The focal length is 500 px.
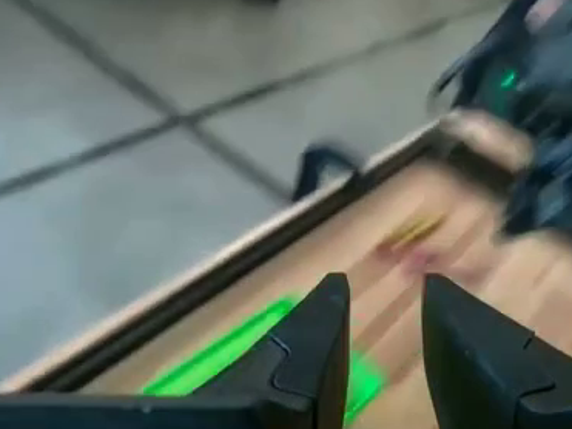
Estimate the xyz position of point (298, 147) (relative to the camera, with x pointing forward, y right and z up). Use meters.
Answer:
(2.210, 0.060, 0.295)

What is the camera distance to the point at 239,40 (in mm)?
2934

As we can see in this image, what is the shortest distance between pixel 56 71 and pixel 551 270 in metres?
2.452

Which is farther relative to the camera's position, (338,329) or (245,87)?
(245,87)

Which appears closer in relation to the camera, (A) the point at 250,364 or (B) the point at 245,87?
(A) the point at 250,364

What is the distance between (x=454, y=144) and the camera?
0.713m

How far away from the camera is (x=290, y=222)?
56.6 centimetres

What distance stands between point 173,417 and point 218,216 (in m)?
1.804

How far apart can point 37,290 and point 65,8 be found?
2.066 m

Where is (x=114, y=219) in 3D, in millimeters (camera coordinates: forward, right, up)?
(1764, -572, -18)

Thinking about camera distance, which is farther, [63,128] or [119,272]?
[63,128]

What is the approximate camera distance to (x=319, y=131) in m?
2.317

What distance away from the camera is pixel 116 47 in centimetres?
269.5

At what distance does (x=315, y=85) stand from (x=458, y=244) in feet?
7.192

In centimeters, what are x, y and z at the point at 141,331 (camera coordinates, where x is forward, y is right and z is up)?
(44.4, -12.2, -10.0)

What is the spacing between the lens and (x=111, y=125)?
217.5cm

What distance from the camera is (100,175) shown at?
1930 millimetres

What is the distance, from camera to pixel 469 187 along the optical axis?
2.192 ft

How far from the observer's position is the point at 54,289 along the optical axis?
1.529m

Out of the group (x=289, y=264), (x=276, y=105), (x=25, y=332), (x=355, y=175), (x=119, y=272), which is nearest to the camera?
(x=289, y=264)

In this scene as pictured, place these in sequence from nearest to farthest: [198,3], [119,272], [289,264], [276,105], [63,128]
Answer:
[289,264] < [119,272] < [63,128] < [276,105] < [198,3]

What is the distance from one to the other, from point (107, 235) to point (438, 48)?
8.278 ft

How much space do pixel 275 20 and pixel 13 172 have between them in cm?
195.0
